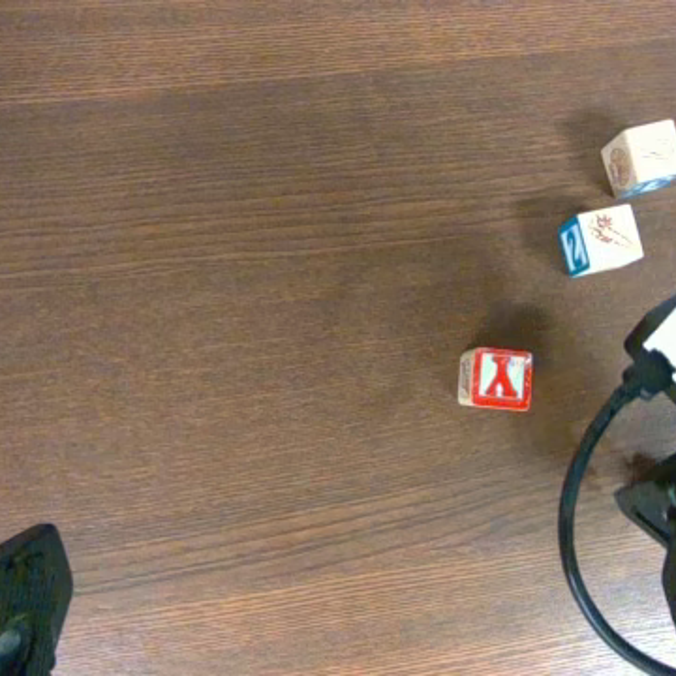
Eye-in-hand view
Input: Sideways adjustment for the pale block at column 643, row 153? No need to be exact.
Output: right 15 centimeters
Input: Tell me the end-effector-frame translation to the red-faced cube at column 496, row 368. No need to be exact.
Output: right 6 centimeters, down 8 centimeters, forward 20 centimeters
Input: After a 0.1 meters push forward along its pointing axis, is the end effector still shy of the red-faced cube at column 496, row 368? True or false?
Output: true
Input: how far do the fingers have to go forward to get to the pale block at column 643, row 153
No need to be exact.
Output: 27 centimeters
